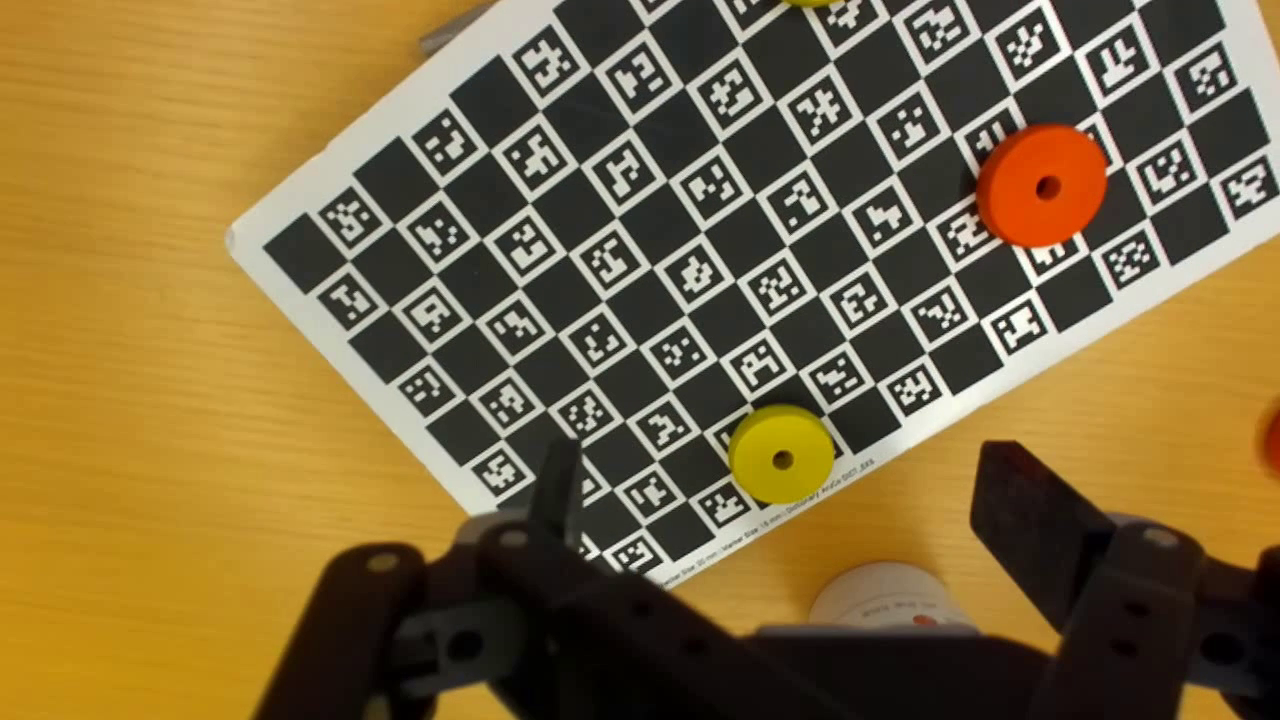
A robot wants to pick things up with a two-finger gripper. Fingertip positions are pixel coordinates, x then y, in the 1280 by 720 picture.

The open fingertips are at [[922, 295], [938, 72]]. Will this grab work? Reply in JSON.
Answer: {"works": false, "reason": "misses"}

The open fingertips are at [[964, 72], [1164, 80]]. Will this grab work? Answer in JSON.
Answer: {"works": false, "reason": "misses"}

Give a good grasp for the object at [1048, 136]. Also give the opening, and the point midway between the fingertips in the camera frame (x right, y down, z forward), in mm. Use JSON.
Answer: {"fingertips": [[996, 273], [1074, 89]], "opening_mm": 58, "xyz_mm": [123, -57, 232]}

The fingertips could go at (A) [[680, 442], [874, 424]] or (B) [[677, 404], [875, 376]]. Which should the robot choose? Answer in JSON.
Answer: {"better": "A", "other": "slips"}

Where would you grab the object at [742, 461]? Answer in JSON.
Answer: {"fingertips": [[702, 474], [856, 421]]}

